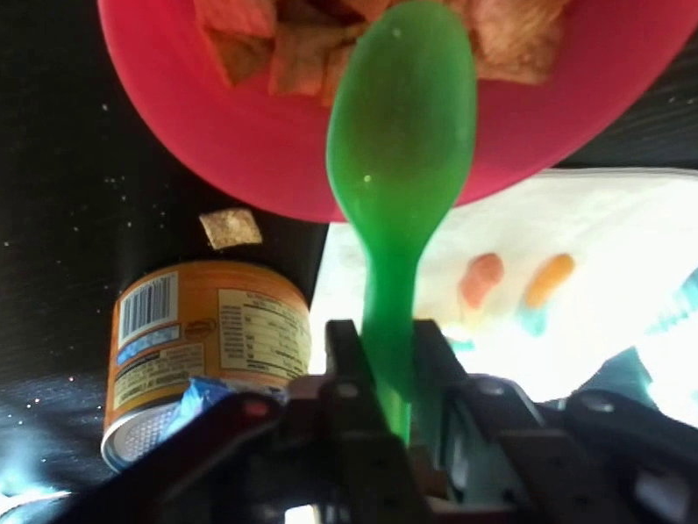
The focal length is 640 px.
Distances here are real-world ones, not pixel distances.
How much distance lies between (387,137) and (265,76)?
5.0cm

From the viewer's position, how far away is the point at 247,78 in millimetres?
170

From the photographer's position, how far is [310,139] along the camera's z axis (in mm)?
180

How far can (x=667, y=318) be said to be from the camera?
0.335 m

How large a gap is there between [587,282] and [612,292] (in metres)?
0.017

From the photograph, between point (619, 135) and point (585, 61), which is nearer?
point (585, 61)

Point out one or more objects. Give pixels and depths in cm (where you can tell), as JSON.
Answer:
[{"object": "pink bowl", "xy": [248, 161]}, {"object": "green spoon", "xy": [402, 131], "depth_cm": 13.9}, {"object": "orange can", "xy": [213, 325], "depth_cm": 22.8}]

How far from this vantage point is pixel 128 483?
0.094 m

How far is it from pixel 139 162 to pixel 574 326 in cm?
21.6

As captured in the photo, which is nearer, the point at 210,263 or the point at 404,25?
the point at 404,25

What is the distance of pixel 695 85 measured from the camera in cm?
22.2

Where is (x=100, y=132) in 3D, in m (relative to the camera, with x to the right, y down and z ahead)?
(-0.078, -0.041, 0.196)

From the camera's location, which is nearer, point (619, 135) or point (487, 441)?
point (487, 441)

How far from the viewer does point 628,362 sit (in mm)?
363

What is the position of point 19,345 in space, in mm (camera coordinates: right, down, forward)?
(-150, 38, 276)

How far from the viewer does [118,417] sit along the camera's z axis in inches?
8.57

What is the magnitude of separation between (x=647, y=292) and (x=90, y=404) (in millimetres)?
277

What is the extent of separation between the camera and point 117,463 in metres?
0.242
